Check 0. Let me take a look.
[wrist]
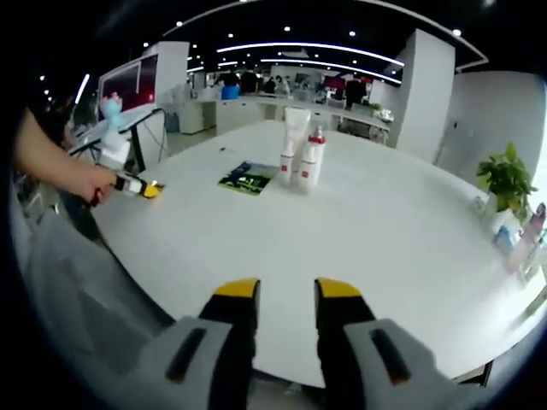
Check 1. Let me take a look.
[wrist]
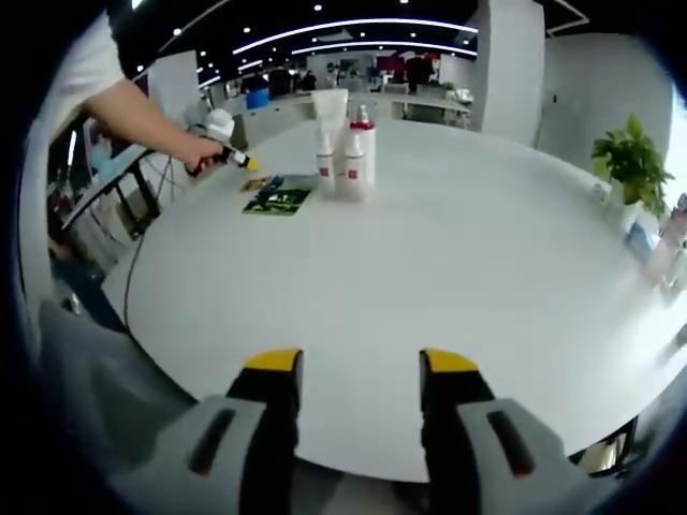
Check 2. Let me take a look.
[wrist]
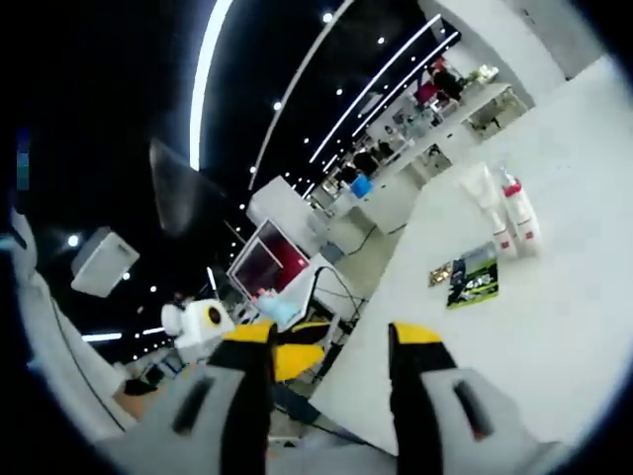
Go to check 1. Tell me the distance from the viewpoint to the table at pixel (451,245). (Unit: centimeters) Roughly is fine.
29 cm
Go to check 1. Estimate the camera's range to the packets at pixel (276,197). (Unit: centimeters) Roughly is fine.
40 cm
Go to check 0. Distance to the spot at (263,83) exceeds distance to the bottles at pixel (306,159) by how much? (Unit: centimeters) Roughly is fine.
427 cm
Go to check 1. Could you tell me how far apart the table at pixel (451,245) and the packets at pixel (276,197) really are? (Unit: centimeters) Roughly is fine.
32 cm
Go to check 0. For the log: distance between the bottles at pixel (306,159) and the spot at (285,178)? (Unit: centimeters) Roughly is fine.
7 cm
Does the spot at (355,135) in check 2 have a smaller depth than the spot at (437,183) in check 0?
no
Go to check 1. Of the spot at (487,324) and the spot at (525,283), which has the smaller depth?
the spot at (487,324)
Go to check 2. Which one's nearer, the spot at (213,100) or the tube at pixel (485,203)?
the tube at pixel (485,203)
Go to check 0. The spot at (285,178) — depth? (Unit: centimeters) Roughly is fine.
42 cm
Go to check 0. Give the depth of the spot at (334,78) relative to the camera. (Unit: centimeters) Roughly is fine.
391 cm
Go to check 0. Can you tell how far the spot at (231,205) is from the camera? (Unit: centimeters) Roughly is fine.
36 cm
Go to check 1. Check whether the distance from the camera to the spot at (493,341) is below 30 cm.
yes
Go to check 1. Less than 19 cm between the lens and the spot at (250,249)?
no
